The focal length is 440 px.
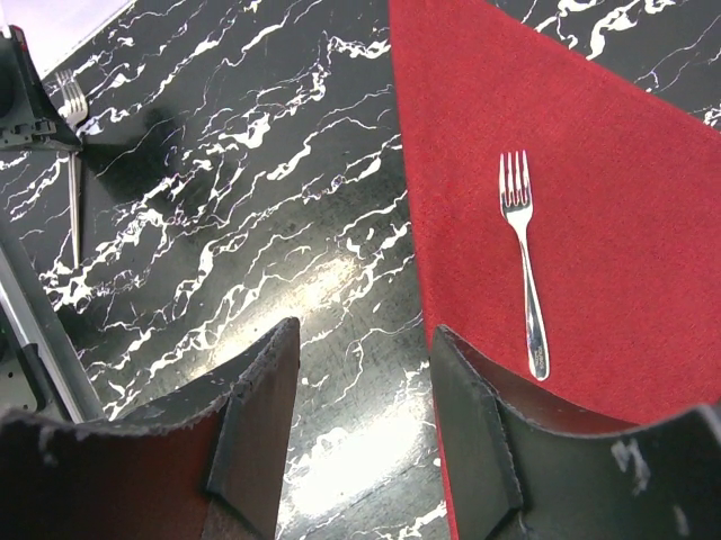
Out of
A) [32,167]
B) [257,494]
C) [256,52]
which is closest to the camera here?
[257,494]

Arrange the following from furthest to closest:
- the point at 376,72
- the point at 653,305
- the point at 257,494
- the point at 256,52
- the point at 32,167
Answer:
the point at 32,167, the point at 256,52, the point at 376,72, the point at 653,305, the point at 257,494

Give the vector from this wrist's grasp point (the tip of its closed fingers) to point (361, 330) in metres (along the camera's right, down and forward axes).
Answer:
(-0.002, 0.031, 0.256)

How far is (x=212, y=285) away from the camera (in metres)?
0.440

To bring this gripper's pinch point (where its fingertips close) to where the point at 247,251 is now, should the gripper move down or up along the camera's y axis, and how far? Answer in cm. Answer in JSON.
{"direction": "up", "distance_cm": 4.3}

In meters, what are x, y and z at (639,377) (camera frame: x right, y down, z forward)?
(0.220, 0.083, 0.351)

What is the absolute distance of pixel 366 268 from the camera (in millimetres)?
412

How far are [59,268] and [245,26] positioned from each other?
1.094ft

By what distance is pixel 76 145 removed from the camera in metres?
0.470

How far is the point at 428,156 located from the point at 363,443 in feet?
0.868

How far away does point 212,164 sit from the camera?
45.9 cm

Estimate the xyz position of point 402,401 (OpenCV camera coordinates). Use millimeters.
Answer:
(33, 112, 389)

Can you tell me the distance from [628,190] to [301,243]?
0.965 ft

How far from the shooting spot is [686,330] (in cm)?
34.9

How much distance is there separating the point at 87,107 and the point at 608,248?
1.857 feet

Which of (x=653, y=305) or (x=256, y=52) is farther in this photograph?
(x=256, y=52)

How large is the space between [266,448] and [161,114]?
47.8 cm

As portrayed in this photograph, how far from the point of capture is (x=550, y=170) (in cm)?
38.8

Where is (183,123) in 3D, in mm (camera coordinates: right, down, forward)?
(-196, -164, 473)

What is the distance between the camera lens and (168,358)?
439 millimetres

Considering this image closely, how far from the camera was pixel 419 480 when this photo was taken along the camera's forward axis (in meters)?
0.377

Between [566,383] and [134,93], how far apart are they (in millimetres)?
531

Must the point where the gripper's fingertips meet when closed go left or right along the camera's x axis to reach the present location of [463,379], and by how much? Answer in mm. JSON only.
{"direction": "right", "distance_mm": 24}

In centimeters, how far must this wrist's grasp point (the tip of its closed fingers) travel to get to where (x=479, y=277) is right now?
25.7

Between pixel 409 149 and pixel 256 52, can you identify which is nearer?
pixel 409 149

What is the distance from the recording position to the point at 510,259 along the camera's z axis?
1.257 ft

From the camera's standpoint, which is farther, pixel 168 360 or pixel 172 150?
pixel 172 150
